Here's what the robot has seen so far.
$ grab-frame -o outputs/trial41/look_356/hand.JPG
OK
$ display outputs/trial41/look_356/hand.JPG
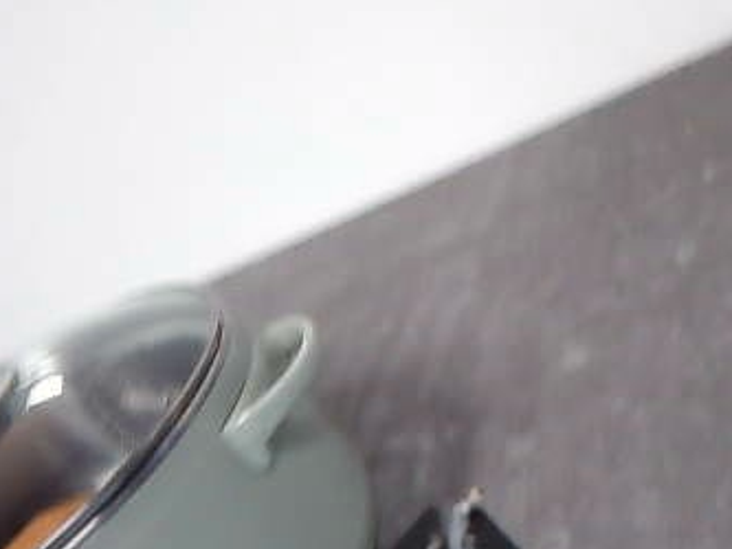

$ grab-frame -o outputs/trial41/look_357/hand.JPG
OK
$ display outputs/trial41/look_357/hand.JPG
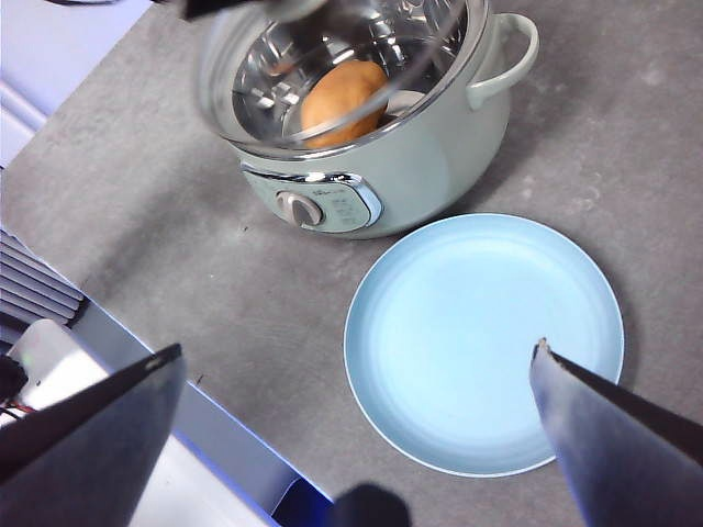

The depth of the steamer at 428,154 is 0.363 metres.
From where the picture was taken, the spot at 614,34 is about 0.470 metres away.
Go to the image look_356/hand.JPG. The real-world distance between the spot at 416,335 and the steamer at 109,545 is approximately 0.311 metres.
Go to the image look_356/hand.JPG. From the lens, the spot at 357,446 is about 0.559 metres away.
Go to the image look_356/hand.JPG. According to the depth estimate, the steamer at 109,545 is 0.347 metres from the camera.
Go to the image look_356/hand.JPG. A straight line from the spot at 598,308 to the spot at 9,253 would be 0.646 metres long.
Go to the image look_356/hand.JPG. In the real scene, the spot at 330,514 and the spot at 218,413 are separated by 0.070 metres, point to point.
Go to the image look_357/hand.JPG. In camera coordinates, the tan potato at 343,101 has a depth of 0.407 metres.
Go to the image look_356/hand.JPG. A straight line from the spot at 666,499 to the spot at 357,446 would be 0.213 metres long.
